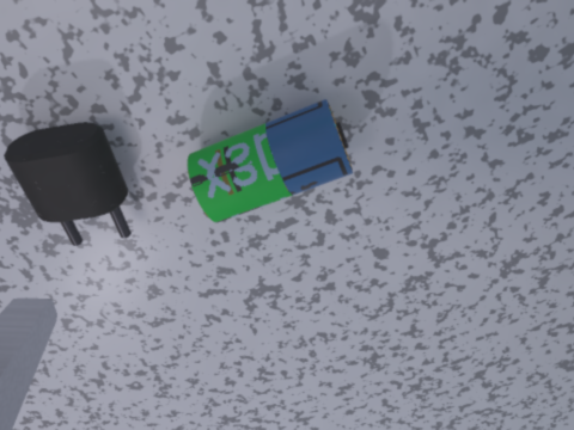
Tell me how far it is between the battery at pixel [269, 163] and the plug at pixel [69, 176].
0.064 m.
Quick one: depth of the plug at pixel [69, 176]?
0.152 m.
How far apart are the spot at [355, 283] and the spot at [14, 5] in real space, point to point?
0.167 m.
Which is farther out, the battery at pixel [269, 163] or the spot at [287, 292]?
The spot at [287, 292].
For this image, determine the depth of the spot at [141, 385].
0.259 m.
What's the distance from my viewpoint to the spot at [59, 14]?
0.141 m.
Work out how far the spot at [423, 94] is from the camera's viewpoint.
0.167 m.
